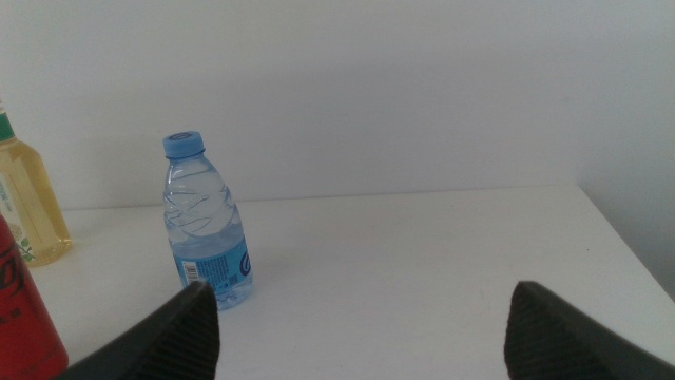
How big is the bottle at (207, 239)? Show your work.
Actual size ≈ 16.3 cm
Endpoints: (182, 132), (223, 309)
Size in the image = √((223 - 182)² + (309 - 132)²) = 182 px
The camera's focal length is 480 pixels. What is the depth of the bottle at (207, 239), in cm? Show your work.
Distance = focal length × actual size / size in the image = 480 × 16.3 / 182 = 43.0 cm
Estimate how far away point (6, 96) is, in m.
0.646
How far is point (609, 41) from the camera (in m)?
0.539
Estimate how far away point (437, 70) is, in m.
0.574
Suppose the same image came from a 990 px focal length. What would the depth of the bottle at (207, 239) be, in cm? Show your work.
Distance = focal length × actual size / size in the image = 990 × 16.3 / 182 = 88.7 cm
